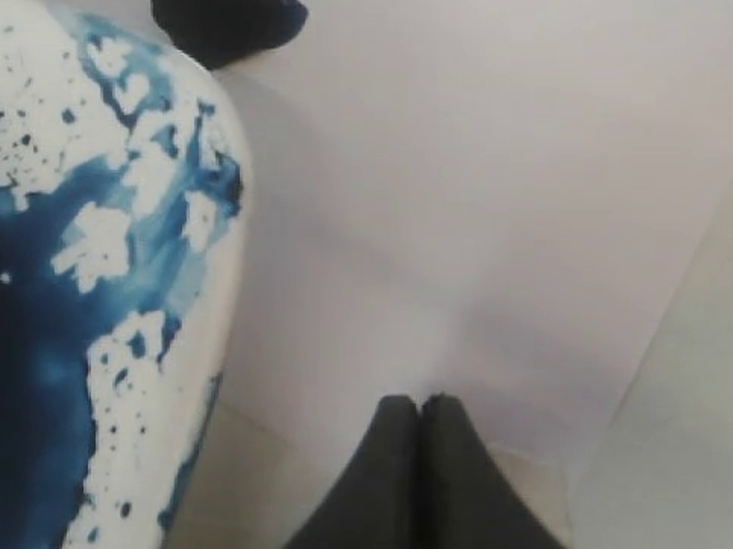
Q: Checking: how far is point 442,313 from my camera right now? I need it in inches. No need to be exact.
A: ~5 in.
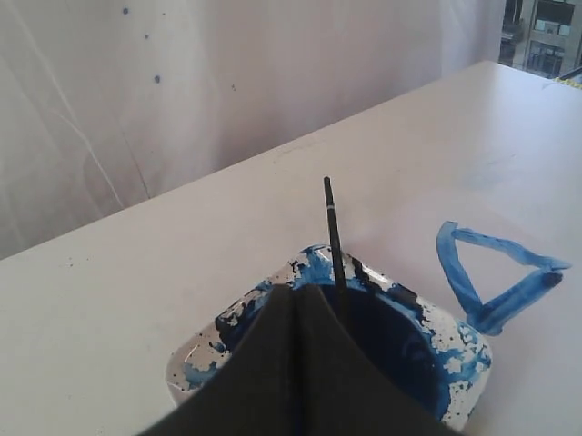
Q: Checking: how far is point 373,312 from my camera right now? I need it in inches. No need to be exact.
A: ~18 in.
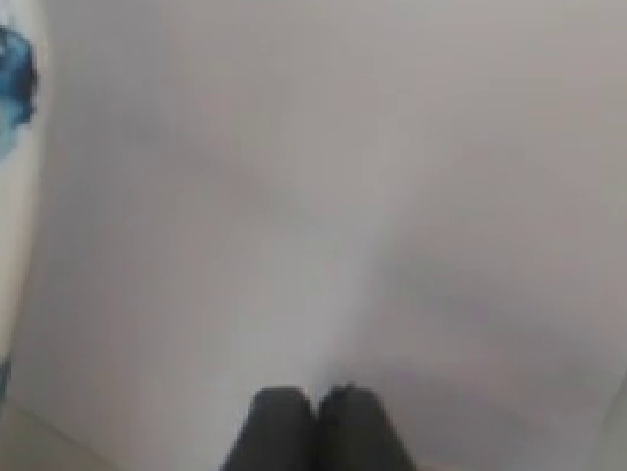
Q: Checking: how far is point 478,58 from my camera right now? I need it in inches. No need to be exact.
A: ~6 in.
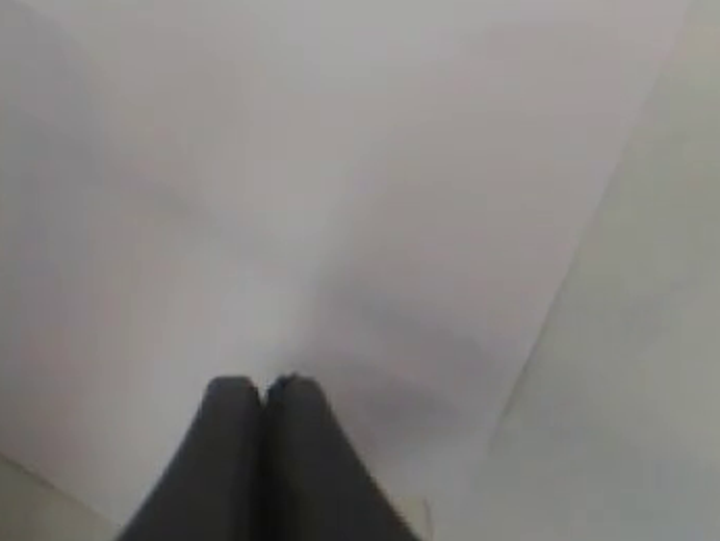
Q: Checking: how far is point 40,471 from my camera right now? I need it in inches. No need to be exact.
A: ~5 in.
